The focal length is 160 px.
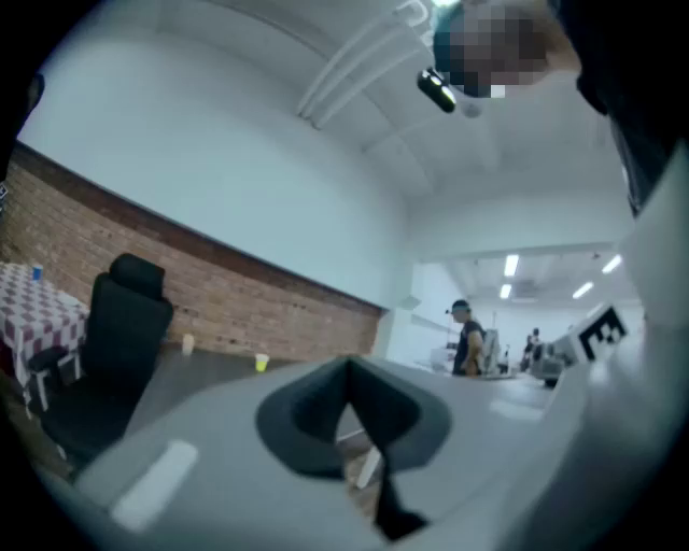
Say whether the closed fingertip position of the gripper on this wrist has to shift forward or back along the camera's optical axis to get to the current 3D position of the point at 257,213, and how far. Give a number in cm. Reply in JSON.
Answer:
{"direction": "forward", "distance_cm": 77.9}

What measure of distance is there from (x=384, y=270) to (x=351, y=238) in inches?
22.20

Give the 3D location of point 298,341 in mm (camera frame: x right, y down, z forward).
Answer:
(-358, 514, 1178)

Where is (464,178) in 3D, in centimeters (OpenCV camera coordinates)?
(163.5, -133.7, 173.6)

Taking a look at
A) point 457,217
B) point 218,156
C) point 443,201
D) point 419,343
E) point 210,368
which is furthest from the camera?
point 419,343

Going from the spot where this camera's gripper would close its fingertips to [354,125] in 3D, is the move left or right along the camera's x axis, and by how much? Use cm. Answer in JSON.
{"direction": "right", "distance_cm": 9.1}

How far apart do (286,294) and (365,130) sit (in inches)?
71.34

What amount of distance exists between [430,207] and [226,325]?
2.51 meters

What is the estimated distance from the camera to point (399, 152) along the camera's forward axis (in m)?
1.51

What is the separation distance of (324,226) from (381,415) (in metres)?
1.25

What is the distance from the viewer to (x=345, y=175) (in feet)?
4.52

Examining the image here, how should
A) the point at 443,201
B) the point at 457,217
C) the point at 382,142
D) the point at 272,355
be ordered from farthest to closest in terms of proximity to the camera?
1. the point at 443,201
2. the point at 457,217
3. the point at 382,142
4. the point at 272,355

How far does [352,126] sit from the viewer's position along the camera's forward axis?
53.31 inches

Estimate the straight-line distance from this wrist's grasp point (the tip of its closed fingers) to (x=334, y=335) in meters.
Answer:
1.39

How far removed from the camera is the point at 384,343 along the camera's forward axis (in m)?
1.70

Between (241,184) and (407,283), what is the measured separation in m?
1.76

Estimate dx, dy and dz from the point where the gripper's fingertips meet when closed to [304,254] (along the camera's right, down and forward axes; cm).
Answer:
(-29.3, -19.8, 99.1)

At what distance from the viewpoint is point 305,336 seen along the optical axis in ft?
4.00

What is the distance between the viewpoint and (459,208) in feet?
5.49

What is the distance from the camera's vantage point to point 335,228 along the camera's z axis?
4.236ft

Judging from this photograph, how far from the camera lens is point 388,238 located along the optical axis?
1.79 meters

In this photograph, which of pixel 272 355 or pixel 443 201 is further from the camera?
pixel 443 201

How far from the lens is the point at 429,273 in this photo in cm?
264.6

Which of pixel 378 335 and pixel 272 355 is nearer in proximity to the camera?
pixel 272 355

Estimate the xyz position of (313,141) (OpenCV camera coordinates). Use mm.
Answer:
(-270, -1153, 1152)

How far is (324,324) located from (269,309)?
49.2 centimetres
